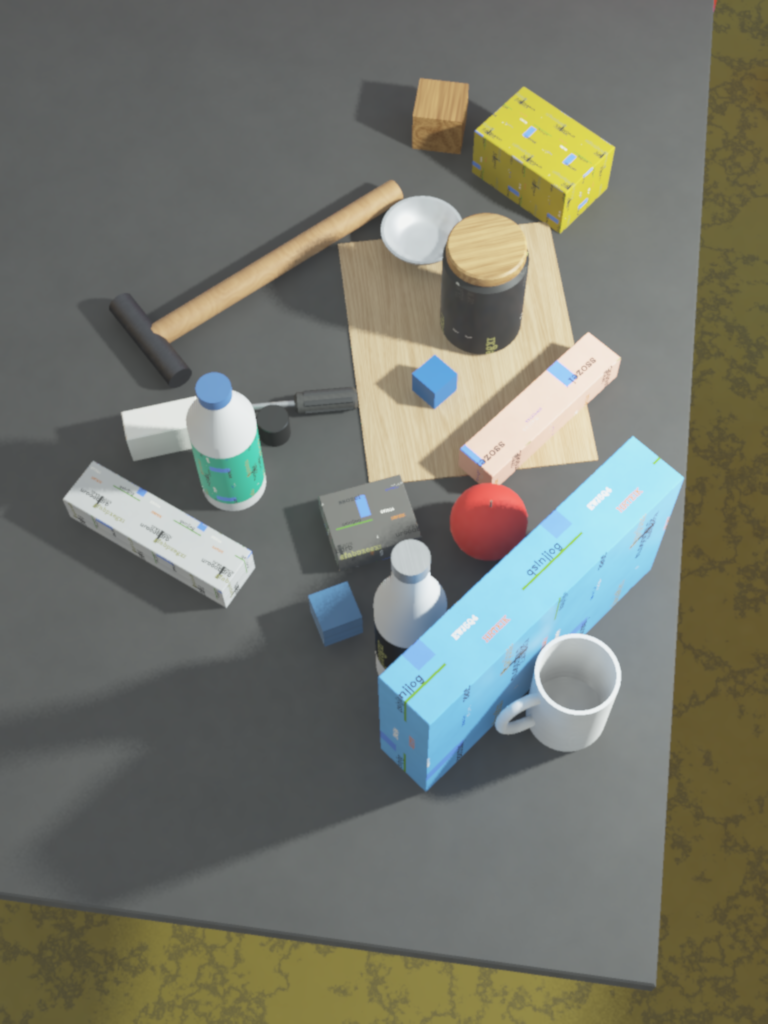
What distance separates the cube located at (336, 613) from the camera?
1.35 meters.

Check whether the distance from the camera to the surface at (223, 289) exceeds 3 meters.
No.

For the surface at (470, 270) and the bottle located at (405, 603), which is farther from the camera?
The surface at (470, 270).

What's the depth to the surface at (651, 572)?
1.40 meters.

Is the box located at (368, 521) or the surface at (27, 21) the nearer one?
The box located at (368, 521).

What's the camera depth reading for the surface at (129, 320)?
1.50 meters.

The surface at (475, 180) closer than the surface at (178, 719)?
No.

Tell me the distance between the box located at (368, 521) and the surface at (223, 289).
0.30 meters.

